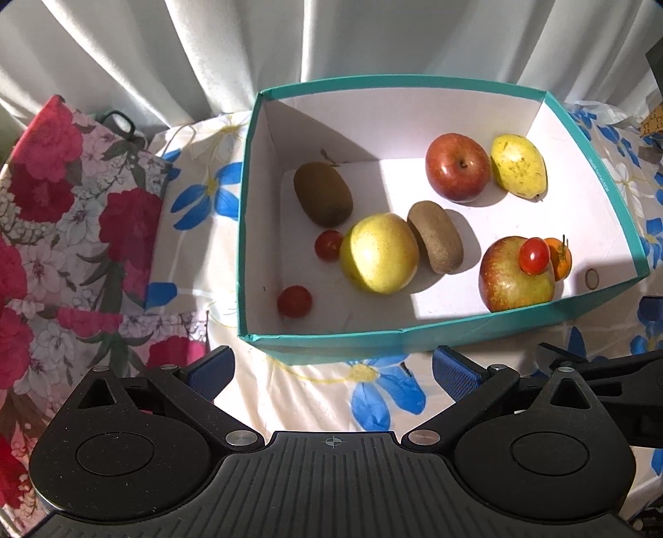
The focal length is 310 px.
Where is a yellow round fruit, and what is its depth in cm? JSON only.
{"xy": [378, 251], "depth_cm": 21.8}
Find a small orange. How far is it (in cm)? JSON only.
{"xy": [560, 255], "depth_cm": 22.1}
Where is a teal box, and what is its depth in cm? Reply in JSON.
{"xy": [373, 128], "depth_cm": 27.4}
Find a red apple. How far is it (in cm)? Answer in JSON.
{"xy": [456, 163], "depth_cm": 25.1}
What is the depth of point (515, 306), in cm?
19.9
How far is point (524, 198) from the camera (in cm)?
28.9
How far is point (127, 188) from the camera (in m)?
0.27
